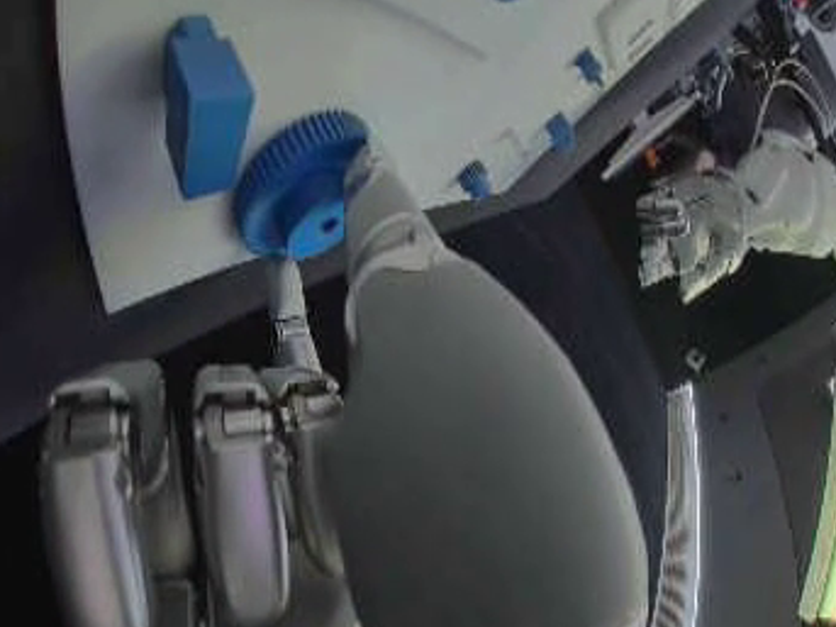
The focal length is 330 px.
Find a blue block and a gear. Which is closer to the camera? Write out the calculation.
Blue block: pixel (208, 103), depth ≈ 4.5 cm
Gear: pixel (303, 186), depth ≈ 10.2 cm
Comparison: 4.5 < 10.2
Closer to the camera: blue block
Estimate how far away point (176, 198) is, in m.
0.09
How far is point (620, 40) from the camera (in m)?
0.14
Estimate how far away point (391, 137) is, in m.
0.13
